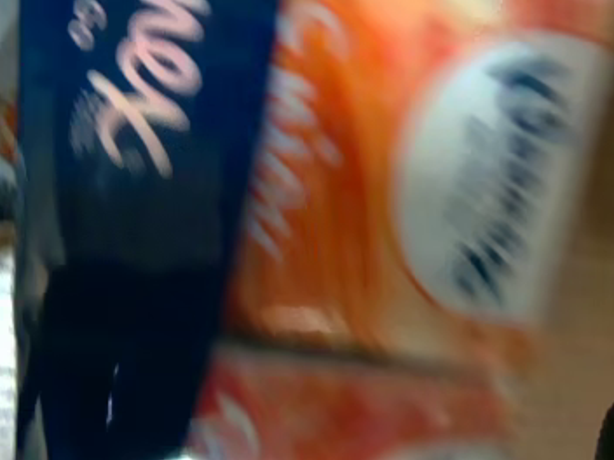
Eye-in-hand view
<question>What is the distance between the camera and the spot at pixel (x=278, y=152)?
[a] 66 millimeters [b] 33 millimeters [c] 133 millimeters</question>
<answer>a</answer>
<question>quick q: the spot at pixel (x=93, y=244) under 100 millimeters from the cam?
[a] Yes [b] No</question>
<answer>a</answer>
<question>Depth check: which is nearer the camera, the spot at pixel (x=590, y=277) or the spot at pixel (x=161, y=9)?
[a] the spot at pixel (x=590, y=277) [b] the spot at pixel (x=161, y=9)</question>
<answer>b</answer>
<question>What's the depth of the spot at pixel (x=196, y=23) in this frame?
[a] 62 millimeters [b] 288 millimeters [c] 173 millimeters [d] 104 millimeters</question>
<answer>a</answer>
